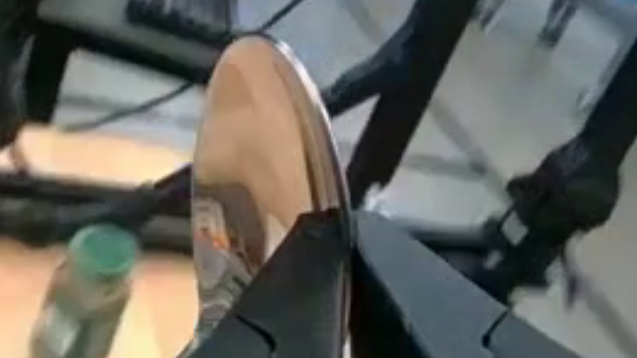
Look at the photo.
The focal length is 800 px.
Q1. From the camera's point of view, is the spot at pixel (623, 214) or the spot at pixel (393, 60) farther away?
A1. the spot at pixel (623, 214)

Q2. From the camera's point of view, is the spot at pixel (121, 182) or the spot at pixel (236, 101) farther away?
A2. the spot at pixel (121, 182)

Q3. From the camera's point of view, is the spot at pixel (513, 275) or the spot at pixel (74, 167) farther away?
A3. the spot at pixel (513, 275)

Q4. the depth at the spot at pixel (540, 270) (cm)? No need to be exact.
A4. ~90 cm

